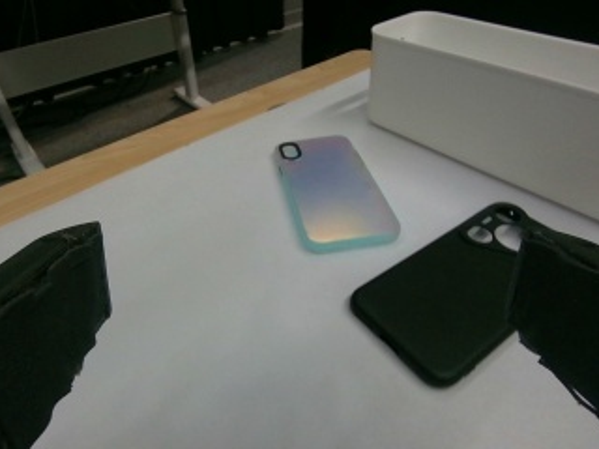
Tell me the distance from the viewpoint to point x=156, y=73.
212.8 centimetres
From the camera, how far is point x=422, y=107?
38.5 centimetres
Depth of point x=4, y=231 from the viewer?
30.8 centimetres
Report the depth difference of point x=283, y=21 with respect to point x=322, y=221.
231.4 centimetres
